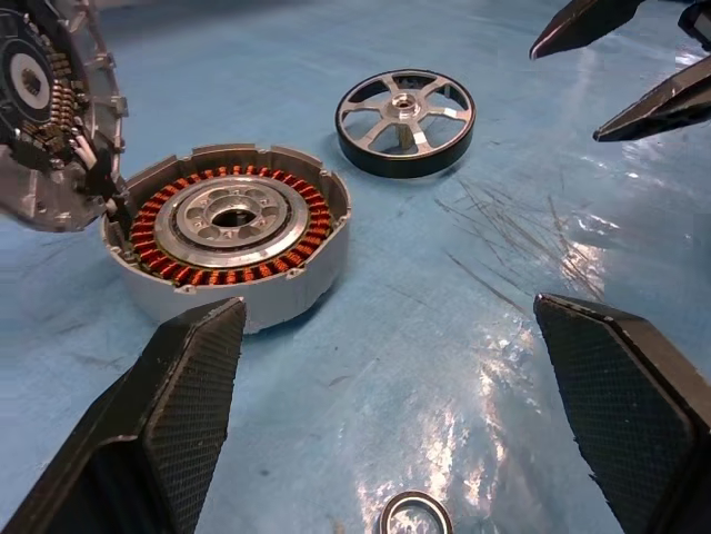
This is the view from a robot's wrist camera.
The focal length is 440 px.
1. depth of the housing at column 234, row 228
17.3 centimeters
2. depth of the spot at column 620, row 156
29.4 centimeters
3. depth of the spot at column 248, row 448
13.7 centimeters
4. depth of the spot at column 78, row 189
15.1 centimeters
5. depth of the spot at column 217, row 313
9.0 centimeters
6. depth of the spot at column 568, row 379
9.3 centimeters
